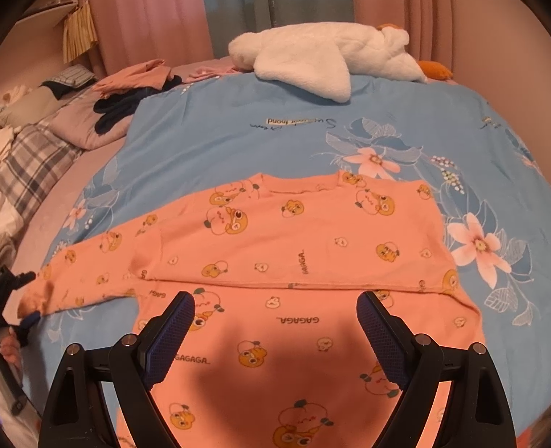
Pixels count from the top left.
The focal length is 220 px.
- less depth (pixel column 441, row 247 vs pixel column 362, row 342): Pixel column 362, row 342
- front-most of pixel column 264, row 339, pixel column 435, row 372: Pixel column 435, row 372
- pixel column 244, row 330 depth from viewpoint: 174 mm
- pixel column 200, row 417 depth from viewpoint: 120 mm
- pixel column 395, row 393 z distance from camera: 116 mm
- direct distance pixel column 435, row 372–pixel column 395, row 393: 114 mm
